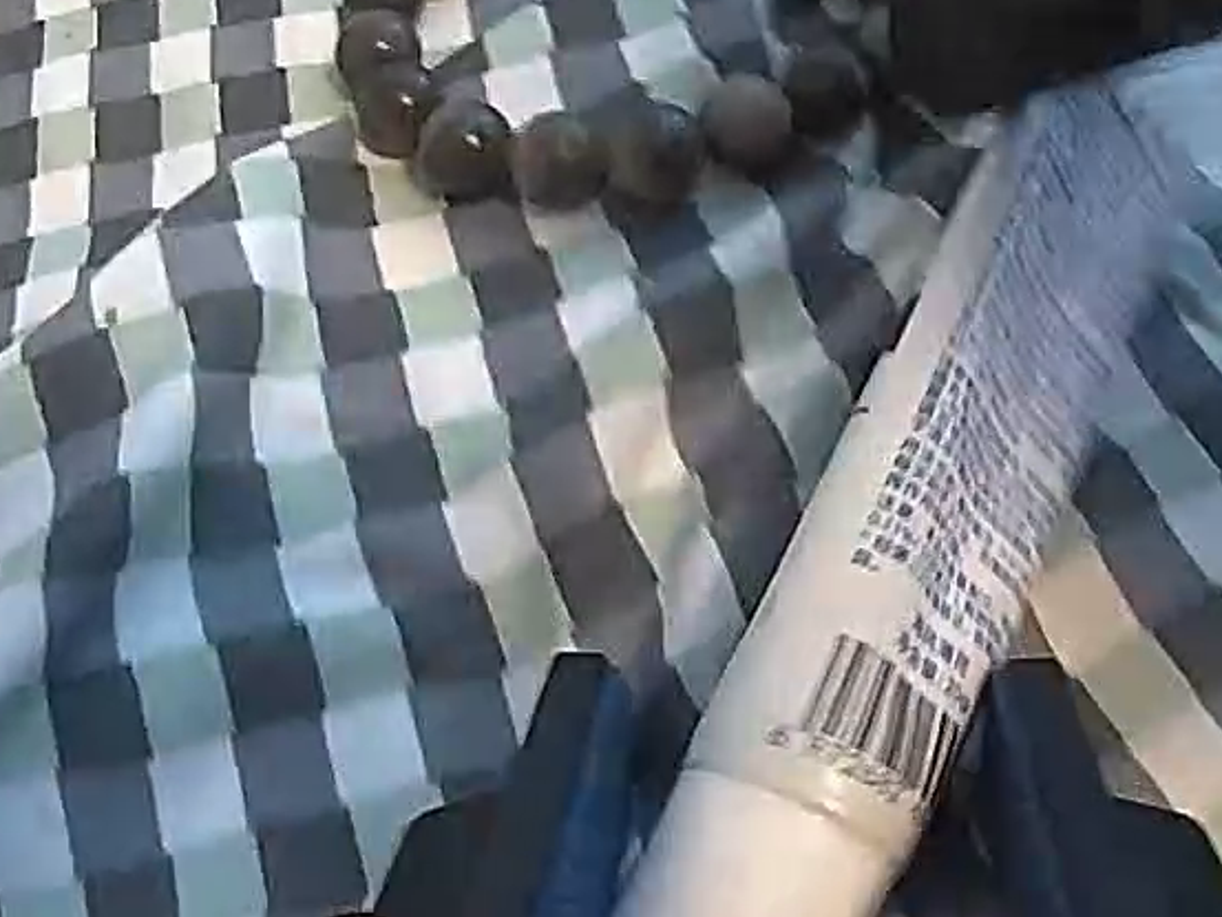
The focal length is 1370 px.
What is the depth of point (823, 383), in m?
0.144
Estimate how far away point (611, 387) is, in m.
0.144
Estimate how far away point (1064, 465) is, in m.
0.134
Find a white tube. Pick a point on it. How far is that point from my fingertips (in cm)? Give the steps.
Where the fingertips would meet: at (802, 706), depth ≈ 13.1 cm
White tube: at (880, 630), depth ≈ 11.3 cm
Forward = object depth - fingertip depth = 11.3 - 13.1 = -1.8 cm
Right of the fingertips ≈ 0.7 cm
Down from the fingertips ≈ -1.1 cm
Total distance = sqrt(forward^2 + right^2 + down^2) = sqrt((-1.8)^2 + 0.7^2 + (-1.1)^2) = 2.2 cm
